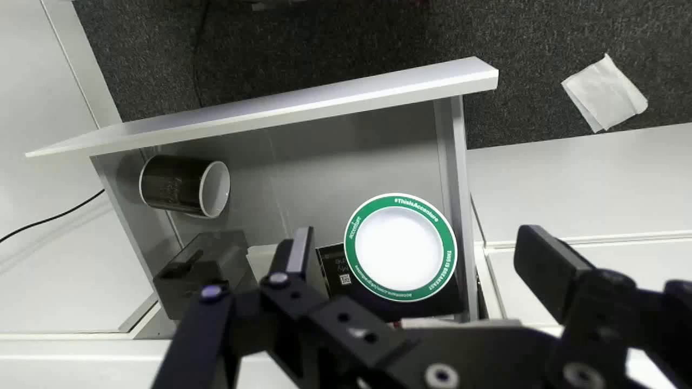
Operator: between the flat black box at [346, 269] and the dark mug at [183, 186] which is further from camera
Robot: flat black box
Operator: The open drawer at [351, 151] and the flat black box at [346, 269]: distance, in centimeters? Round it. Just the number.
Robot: 20
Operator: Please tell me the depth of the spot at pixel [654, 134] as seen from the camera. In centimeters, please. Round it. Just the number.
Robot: 93
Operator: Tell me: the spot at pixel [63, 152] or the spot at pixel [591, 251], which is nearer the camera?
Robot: spot at pixel [63, 152]
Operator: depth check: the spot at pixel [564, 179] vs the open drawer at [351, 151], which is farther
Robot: spot at pixel [564, 179]
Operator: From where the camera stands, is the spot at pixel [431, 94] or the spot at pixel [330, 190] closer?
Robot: spot at pixel [431, 94]
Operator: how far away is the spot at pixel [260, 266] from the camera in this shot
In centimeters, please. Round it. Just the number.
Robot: 64
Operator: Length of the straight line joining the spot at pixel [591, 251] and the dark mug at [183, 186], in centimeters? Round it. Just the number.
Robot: 61
